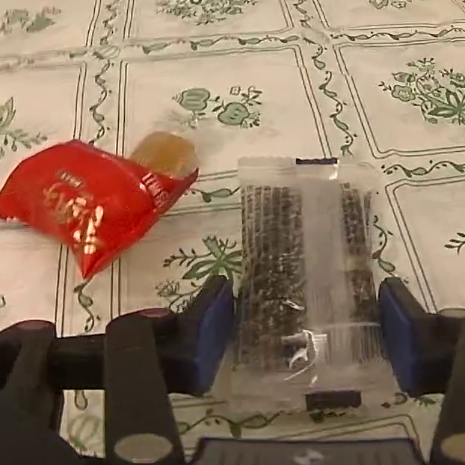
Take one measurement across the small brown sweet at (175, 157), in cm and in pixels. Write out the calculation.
Real span: about 2.5 cm
Edge pixels: (140, 140), (198, 169)
Span in the image = sqrt((198 - 140)^2 + (169 - 140)^2) = 65 px
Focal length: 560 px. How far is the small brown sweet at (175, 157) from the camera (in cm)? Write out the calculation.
Depth = focal length * real span / span in the image = 560 * 2.5 / 65 = 21.5 cm
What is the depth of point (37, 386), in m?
0.073
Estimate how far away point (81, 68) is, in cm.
24.4
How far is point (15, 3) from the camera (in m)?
0.282
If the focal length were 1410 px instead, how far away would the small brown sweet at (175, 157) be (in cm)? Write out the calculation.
Depth = focal length * real span / span in the image = 1410 * 2.5 / 65 = 54.2 cm
